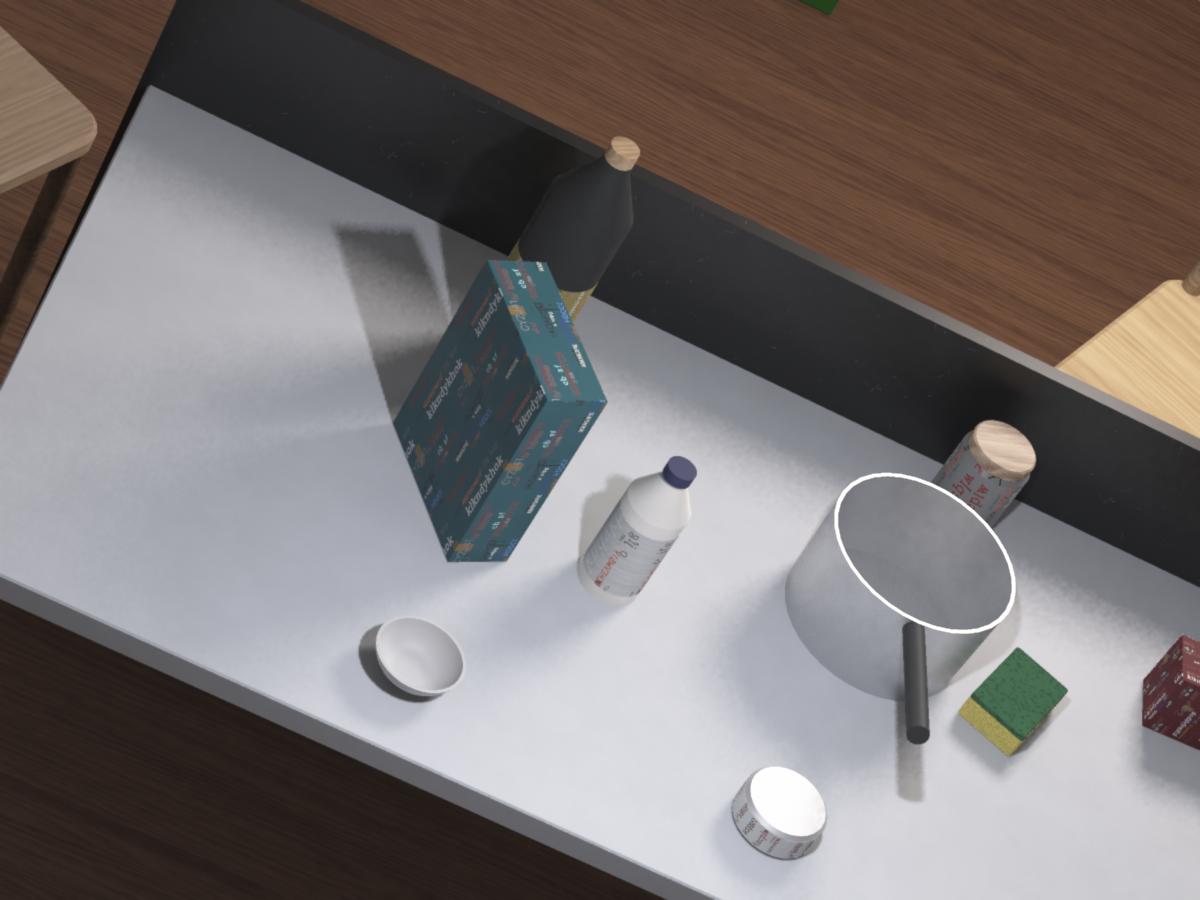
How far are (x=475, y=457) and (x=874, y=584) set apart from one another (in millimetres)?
498

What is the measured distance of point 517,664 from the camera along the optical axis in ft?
10.371

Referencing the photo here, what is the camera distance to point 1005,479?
11.435 ft

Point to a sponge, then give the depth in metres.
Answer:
(1013,701), 3.371 metres

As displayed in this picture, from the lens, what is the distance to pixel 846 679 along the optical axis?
333.2 centimetres

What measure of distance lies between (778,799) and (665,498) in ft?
0.982

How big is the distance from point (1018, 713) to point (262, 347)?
82.7cm

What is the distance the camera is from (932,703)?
3.368 metres

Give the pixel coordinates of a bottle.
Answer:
(638, 534)

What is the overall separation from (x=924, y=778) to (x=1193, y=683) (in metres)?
0.328

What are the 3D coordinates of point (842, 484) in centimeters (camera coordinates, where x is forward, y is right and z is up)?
(353.2, 25.2, -3.6)

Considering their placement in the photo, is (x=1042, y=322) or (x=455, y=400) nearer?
(x=455, y=400)

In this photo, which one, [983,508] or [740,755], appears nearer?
[740,755]

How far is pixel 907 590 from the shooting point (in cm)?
345.8

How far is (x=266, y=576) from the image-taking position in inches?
122.04

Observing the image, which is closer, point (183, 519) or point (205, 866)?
point (183, 519)

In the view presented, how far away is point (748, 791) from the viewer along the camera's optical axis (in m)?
3.131

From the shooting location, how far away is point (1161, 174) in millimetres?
5471

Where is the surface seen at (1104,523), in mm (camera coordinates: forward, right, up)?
(3637, 540, -79)
